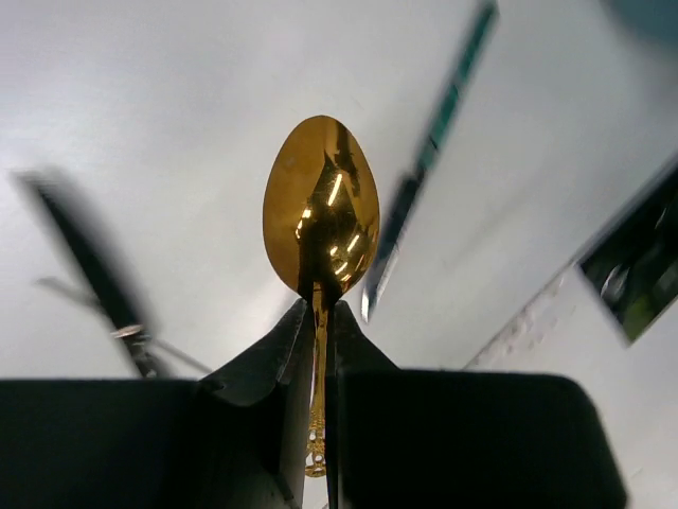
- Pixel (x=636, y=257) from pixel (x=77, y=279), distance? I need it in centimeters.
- That's roughly 42.9 cm.
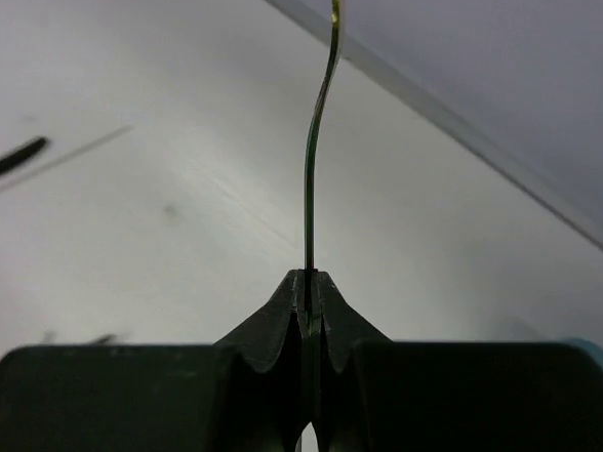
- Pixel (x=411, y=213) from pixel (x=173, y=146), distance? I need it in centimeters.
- That's roughly 26.1 cm.
